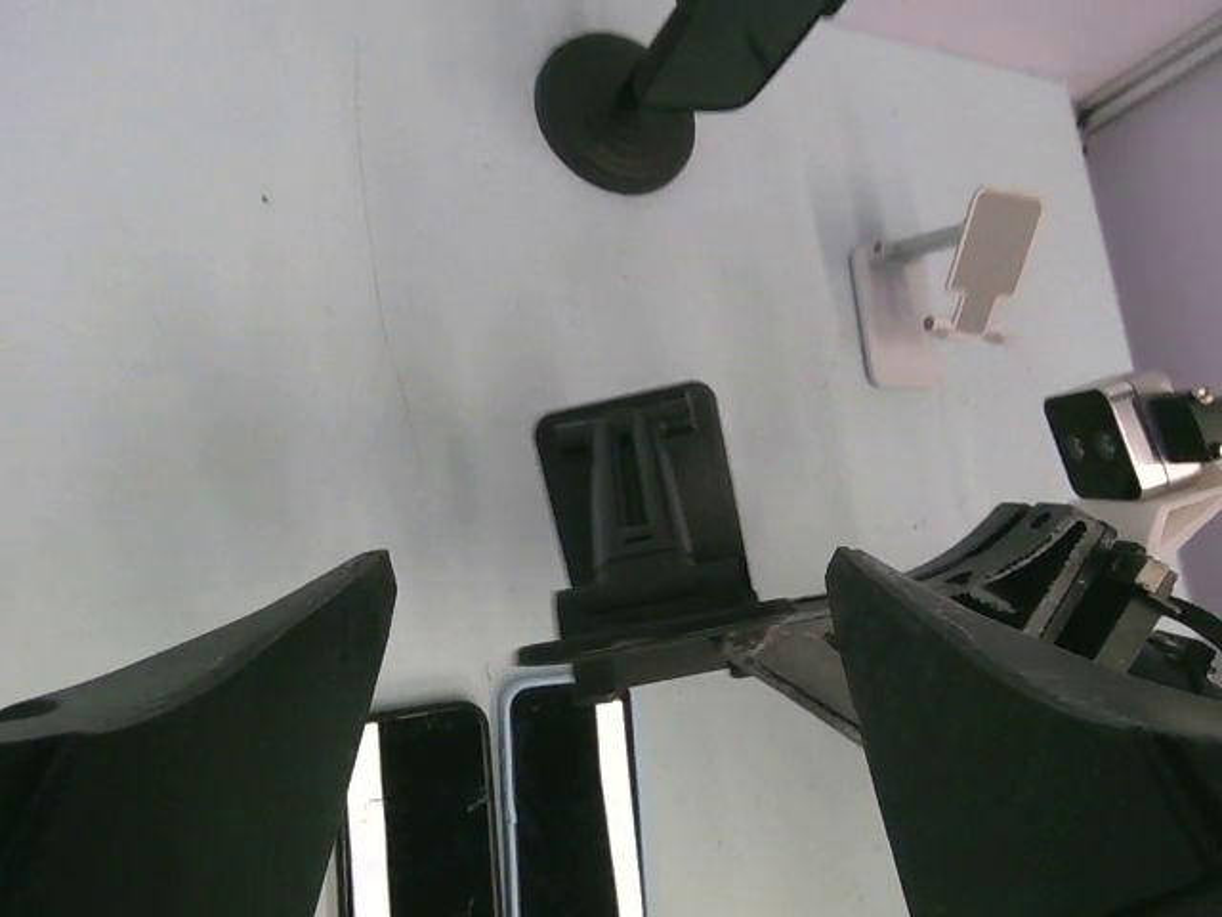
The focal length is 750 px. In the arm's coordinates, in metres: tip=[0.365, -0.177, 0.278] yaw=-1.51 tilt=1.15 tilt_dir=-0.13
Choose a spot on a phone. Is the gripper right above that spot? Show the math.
Phone: pixel (566, 753)
Spot straight below the gripper: (408, 607)
Gap right in the picture: about 0.085 m
Gap up in the picture: about -0.075 m
Picture right, in the arm's axes = (cos(yaw), sin(yaw)) = (cos(-1.51), sin(-1.51)) = (0.061, -0.998)
Picture up, in the arm's axes = (-sin(yaw), cos(yaw)) = (0.998, 0.061)
Move = gap right * picture right + gap up * picture up = 0.085 * (0.061, -0.998) + (-0.075) * (0.998, 0.061) = (-0.070, -0.089) m
New position = tip + move = (0.365, -0.177) + (-0.070, -0.089) = (0.295, -0.266) m
Distance to move = sqrt((-0.070)^2 + (-0.089)^2) = 0.113 m
Lined up (within 0.02 m)? 0.113 >= 0.02, so no
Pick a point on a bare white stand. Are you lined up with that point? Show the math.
Bare white stand: pixel (990, 239)
Spot straight below the gripper: (408, 607)
Gap right in the picture: about 0.336 m
Gap up in the picture: about 0.233 m
Picture right, in the arm's axes = (cos(yaw), sin(yaw)) = (cos(-1.51), sin(-1.51)) = (0.061, -0.998)
Picture up, in the arm's axes = (-sin(yaw), cos(yaw)) = (0.998, 0.061)
Move = gap right * picture right + gap up * picture up = 0.336 * (0.061, -0.998) + 0.233 * (0.998, 0.061) = (0.253, -0.321) m
New position = tip + move = (0.365, -0.177) + (0.253, -0.321) = (0.618, -0.498) m
Distance to move = sqrt(0.253^2 + (-0.321)^2) = 0.409 m
Lined up (within 0.02 m)? 0.409 >= 0.02, so no
